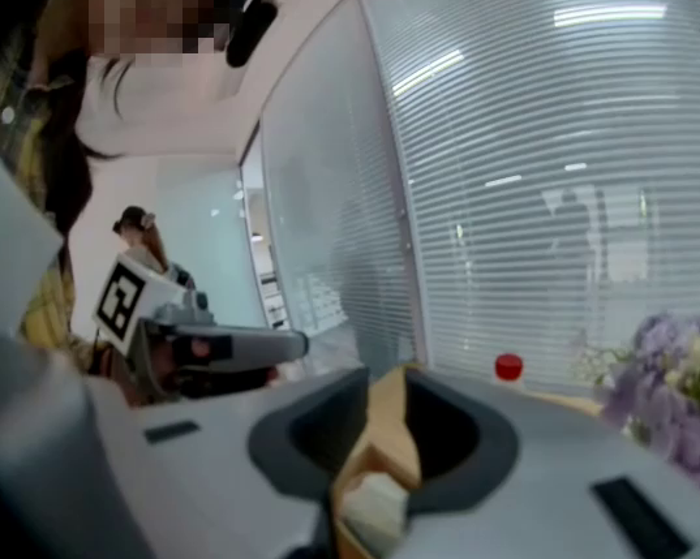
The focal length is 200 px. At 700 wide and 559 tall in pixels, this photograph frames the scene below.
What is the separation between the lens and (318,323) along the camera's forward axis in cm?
107.6

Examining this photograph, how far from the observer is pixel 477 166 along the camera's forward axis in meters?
0.34

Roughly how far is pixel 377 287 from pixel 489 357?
407 mm

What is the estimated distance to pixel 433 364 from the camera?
0.54 m

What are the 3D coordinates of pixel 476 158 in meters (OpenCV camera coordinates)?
(0.277, -0.276, 0.342)

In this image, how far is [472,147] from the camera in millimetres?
341

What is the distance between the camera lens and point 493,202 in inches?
13.36

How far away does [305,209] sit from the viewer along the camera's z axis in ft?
3.07

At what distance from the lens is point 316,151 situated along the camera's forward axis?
0.79 m

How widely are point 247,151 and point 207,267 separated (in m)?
1.26

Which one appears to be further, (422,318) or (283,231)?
(283,231)

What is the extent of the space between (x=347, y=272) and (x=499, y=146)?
64.1 centimetres

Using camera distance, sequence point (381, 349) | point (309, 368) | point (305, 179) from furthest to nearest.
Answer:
point (309, 368) → point (305, 179) → point (381, 349)

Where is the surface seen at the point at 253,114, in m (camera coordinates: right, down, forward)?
(-0.925, -1.478, 1.400)

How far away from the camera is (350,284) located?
784 mm

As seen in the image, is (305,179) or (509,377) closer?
(509,377)

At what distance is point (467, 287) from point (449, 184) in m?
0.26

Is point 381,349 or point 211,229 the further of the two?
point 211,229

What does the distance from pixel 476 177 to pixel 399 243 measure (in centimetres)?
27.3

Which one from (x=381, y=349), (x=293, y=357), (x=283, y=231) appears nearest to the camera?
(x=293, y=357)

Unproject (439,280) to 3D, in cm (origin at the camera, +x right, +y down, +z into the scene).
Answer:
(23.7, 0.4, 48.4)

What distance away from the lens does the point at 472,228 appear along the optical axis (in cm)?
39.0

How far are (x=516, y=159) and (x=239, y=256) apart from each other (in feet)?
7.75
